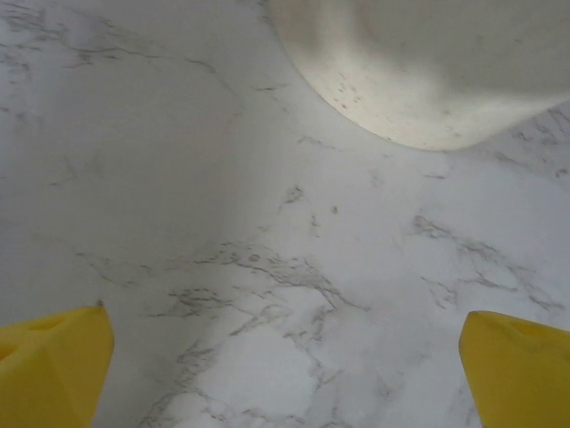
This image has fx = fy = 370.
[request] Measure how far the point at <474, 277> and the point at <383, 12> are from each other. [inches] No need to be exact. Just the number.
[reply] 7
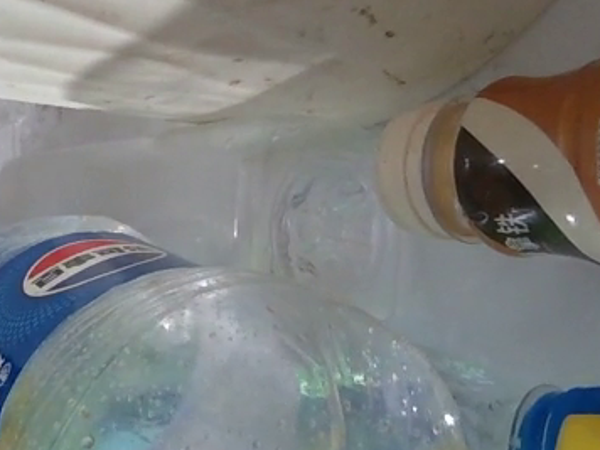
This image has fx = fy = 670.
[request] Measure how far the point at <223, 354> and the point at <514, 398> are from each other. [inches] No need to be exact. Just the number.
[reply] 4
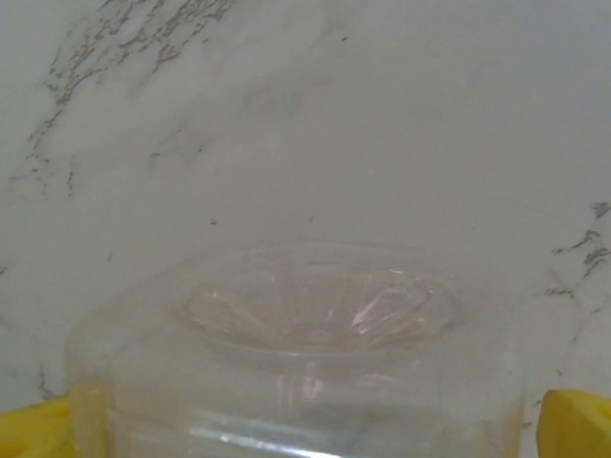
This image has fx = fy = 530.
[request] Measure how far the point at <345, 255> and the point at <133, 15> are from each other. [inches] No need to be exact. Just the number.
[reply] 3
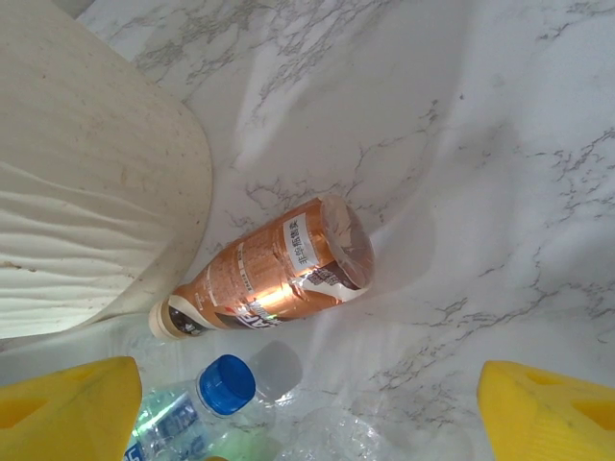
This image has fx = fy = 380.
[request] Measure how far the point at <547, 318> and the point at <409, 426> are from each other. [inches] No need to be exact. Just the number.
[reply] 4
